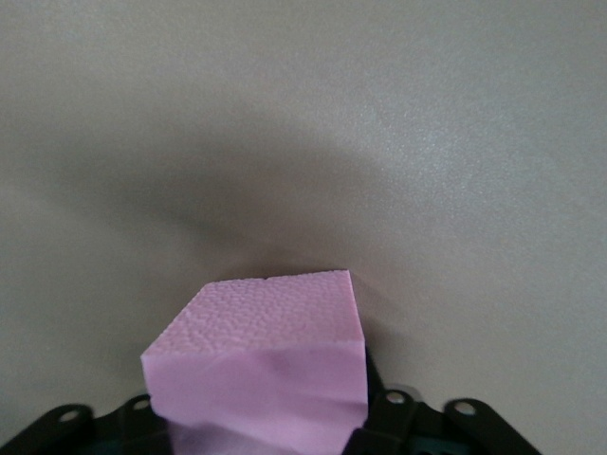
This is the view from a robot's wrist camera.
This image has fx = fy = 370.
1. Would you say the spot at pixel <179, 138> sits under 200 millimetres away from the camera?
yes
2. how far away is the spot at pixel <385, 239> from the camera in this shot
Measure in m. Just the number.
0.146
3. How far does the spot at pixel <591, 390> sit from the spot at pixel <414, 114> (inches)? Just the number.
5.4
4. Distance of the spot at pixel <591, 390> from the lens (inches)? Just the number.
6.1
